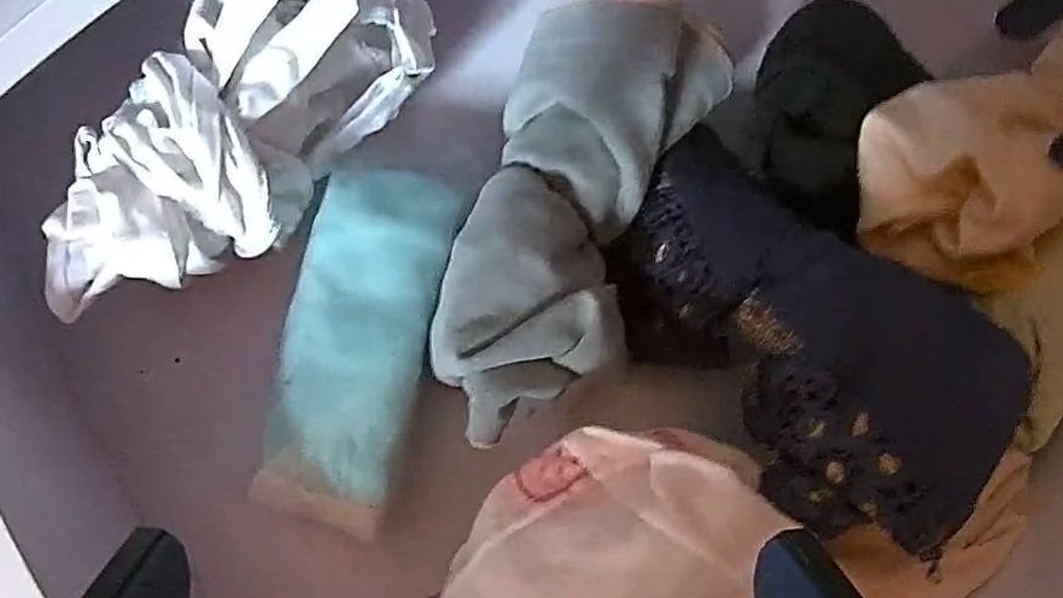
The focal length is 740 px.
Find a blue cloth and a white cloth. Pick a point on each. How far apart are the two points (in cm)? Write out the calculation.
Blue cloth: pixel (385, 229), depth: about 23.7 cm
White cloth: pixel (304, 45), depth: about 21.2 cm
Gap in the image plane: about 6.0 cm
Depth gap = 23.7 - 21.2 = 2.5 cm
Total distance = sqrt(gap in the image plane^2 + depth gap^2) = sqrt(6.0^2 + 2.5^2) = 6.5 cm
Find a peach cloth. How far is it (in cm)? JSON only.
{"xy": [961, 192], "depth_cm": 17.8}
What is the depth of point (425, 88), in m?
0.28
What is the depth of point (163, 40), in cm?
29.4
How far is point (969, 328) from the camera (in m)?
0.16
